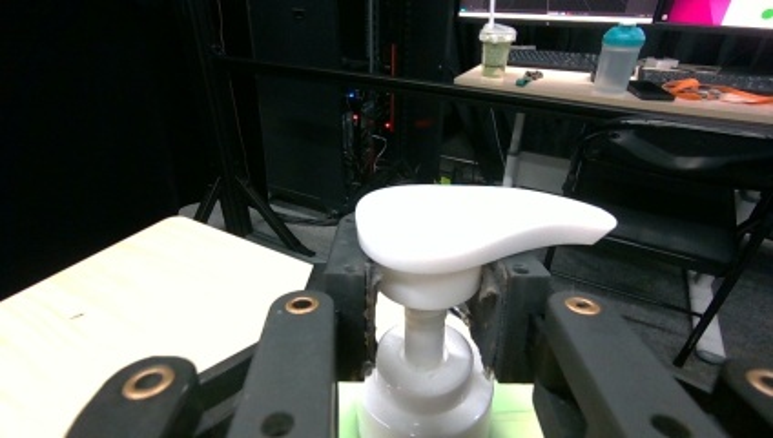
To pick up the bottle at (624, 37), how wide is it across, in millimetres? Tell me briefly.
The bottle at (624, 37) measures 80 millimetres across.
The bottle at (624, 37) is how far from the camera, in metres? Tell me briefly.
The bottle at (624, 37) has a depth from the camera of 0.912 metres.
